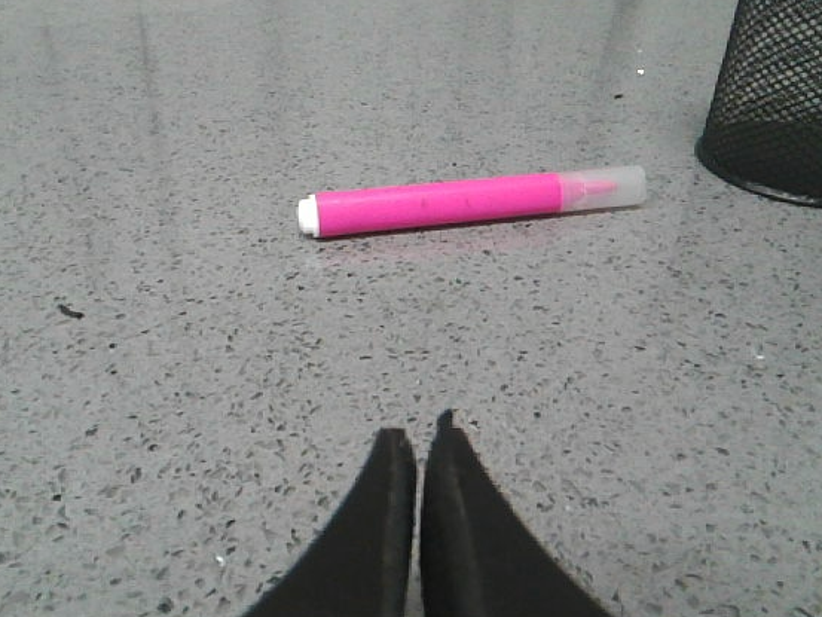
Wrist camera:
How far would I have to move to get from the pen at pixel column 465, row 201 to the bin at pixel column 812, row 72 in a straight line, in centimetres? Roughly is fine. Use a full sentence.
The estimated distance from the bin at pixel column 812, row 72 to the pen at pixel column 465, row 201 is 13 cm.

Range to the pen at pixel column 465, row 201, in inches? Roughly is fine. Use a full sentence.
The depth of the pen at pixel column 465, row 201 is 10 in.

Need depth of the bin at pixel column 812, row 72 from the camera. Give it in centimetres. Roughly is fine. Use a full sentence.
Along the camera's viewing axis, the bin at pixel column 812, row 72 is 26 cm out.

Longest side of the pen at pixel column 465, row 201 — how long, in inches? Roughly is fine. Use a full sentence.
Measured end to end, the pen at pixel column 465, row 201 is approximately 5 in.

